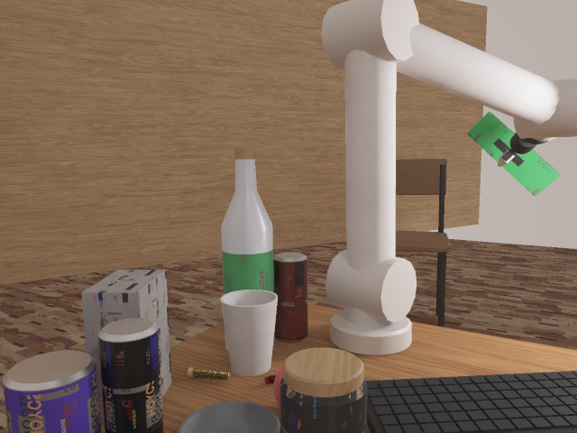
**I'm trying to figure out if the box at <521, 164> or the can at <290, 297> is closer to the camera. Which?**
The can

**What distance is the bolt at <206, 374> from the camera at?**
Approximately 618 millimetres

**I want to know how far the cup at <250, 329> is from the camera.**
Approximately 617 millimetres

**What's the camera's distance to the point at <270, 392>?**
Approximately 589 millimetres

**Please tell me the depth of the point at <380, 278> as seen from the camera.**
Approximately 672 millimetres

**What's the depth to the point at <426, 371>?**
Approximately 640 millimetres

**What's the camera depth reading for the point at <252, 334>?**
Approximately 619 millimetres

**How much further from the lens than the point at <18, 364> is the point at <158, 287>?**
Approximately 143 millimetres

